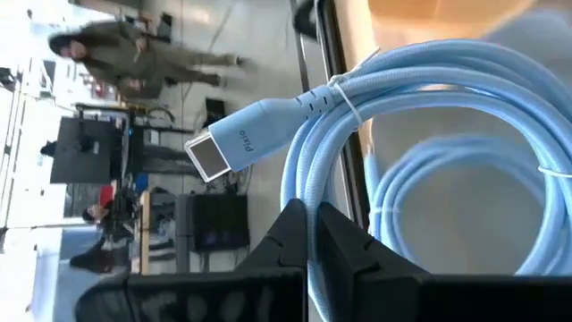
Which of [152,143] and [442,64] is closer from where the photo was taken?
[442,64]

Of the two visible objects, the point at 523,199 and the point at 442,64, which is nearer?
the point at 442,64

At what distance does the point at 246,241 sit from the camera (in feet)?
8.20

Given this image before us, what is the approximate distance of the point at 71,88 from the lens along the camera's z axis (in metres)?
3.18

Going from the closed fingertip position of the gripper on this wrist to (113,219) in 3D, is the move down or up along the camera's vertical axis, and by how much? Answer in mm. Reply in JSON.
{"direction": "down", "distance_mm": 498}

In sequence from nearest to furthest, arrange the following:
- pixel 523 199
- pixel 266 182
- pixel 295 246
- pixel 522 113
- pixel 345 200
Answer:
pixel 295 246, pixel 522 113, pixel 523 199, pixel 345 200, pixel 266 182

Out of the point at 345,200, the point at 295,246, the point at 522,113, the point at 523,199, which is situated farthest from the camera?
the point at 345,200

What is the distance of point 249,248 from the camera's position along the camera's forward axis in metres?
2.50

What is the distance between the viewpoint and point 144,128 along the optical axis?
3.04 metres

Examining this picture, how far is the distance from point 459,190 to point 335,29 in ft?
1.00

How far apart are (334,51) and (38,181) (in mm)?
3836

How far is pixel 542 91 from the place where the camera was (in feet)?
0.41

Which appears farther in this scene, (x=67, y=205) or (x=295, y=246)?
(x=67, y=205)

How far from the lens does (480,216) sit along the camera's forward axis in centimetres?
25.2

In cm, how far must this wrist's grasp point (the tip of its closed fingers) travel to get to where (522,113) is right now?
9.6

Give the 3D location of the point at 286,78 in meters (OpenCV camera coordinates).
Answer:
(-0.016, -0.655, 2.214)

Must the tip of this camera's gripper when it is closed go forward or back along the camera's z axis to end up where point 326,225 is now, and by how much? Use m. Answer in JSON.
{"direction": "back", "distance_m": 0.025}

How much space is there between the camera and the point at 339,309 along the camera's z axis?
0.07 m

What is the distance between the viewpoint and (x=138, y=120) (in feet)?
9.97

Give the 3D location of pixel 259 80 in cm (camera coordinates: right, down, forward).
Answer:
(-25.6, -73.6, 256.8)

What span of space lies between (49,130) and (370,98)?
406.1 centimetres

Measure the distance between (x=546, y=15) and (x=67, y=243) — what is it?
3.93m

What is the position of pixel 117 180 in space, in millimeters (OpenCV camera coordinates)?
(-1573, 150, 2644)

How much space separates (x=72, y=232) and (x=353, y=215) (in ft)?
12.07

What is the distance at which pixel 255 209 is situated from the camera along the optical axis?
2471 millimetres

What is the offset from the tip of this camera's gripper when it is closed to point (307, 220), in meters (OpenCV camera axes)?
(-0.004, -0.002, -0.022)

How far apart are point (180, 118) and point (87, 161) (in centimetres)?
141.9
